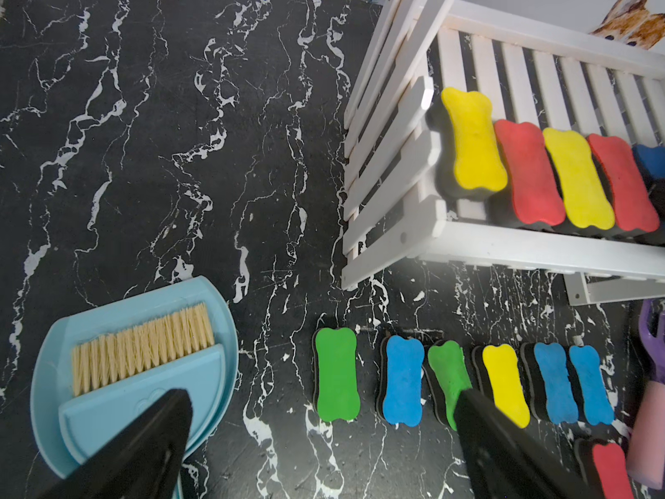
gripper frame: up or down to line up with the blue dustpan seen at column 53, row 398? down
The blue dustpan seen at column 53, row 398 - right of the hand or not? no
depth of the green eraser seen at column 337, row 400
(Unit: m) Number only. 0.245
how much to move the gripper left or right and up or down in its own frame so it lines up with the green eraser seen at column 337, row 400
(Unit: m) right 0.011, down 0.135
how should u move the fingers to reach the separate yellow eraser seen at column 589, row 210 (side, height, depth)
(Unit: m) right 0.166, up 0.027, forward 0.104
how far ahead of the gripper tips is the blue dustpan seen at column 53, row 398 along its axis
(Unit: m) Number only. 0.079
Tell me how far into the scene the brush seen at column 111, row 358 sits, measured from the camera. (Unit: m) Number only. 0.228
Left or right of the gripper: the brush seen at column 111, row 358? left
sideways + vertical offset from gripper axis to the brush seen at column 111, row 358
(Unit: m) left 0.173, down 0.092
